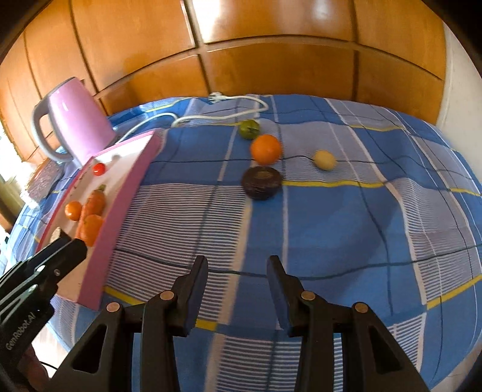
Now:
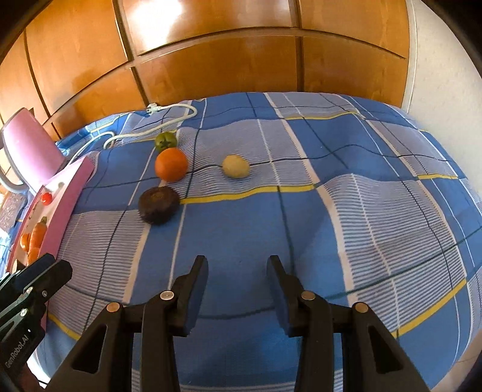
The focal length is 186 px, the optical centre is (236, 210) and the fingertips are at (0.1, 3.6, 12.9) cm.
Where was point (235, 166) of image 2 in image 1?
[326, 160]
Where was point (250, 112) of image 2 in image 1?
[319, 115]
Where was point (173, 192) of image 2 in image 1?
[278, 173]
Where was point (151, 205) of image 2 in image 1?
[260, 182]
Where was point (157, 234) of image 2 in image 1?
[262, 209]
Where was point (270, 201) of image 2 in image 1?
[354, 192]
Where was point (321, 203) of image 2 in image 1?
[392, 196]
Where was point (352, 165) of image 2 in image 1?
[408, 172]
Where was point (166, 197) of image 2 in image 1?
[274, 176]
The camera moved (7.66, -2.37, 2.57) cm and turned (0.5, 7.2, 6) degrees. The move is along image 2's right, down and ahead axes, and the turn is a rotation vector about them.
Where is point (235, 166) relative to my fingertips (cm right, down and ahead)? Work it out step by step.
In image 1: (326, 160)
Lens distortion: too large to triangulate
Estimated depth ≈ 18.2 cm
Right of the camera = (x - centre x) × depth / focal length = (235 - 236) × 18.2 / 186 = -0.1 cm
Down from the camera = (y - centre y) × depth / focal length = (166 - 210) × 18.2 / 186 = -4.3 cm
From the fingertips = (right, down, depth) - fingertips = (-0.1, -4.3, 18.2) - (0.1, 3.6, 12.9) = (-0.2, -7.9, 5.3) cm
Between the fingers? no
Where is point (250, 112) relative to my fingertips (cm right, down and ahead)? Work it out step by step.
In image 1: (319, 115)
Lens distortion: too large to triangulate
Estimated depth ≈ 28.7 cm
Right of the camera ≈ 2.3 cm
Down from the camera ≈ -16.8 cm
From the fingertips = (right, down, depth) - fingertips = (2.3, -16.8, 28.7) - (0.1, 3.6, 12.9) = (2.2, -20.4, 15.8) cm
Between the fingers? no
